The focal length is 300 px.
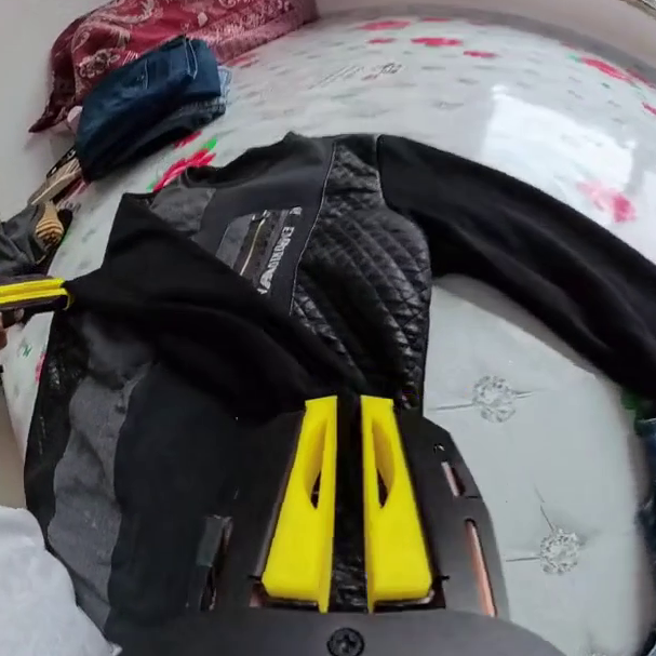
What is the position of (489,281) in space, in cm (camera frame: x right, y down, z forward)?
(12.7, -4.3, 22.8)

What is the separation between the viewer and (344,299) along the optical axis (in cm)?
22.8

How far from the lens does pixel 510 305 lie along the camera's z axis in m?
0.22

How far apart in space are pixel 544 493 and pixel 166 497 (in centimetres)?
27.6

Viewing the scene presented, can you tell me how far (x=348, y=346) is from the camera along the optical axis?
21.5 centimetres

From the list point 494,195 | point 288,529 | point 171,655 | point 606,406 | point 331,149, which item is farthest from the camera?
point 331,149

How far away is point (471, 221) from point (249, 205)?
234mm

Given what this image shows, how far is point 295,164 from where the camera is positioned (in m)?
0.36

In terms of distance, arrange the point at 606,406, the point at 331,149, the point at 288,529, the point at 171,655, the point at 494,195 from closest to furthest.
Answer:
1. the point at 171,655
2. the point at 288,529
3. the point at 606,406
4. the point at 494,195
5. the point at 331,149

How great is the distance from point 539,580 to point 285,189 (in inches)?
16.62

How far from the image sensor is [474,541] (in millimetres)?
53

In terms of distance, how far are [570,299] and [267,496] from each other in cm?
25.3

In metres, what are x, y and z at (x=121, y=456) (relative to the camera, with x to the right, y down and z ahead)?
(-0.182, 0.100, 0.213)

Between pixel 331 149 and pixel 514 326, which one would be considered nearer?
pixel 514 326

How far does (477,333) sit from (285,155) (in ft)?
1.07

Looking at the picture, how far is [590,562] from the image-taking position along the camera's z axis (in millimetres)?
113

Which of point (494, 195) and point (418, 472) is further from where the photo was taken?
point (494, 195)

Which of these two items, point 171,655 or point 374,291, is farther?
point 374,291

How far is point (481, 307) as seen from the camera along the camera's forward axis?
22.1 cm

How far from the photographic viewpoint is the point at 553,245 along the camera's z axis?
0.22 meters

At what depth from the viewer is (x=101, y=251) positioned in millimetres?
467

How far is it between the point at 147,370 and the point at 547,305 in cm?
34.5

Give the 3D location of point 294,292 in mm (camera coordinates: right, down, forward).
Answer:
(-27, -29, 251)
